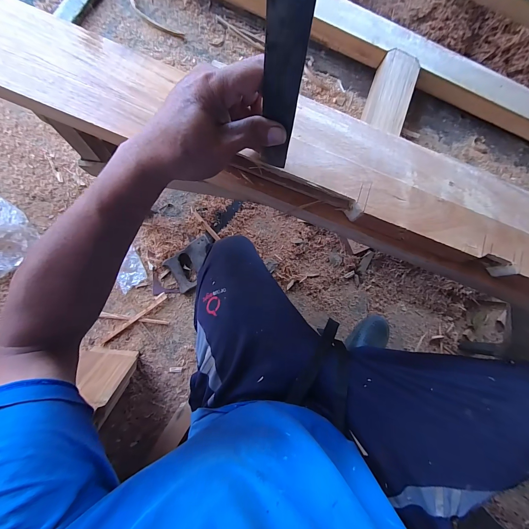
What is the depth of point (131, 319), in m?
0.720
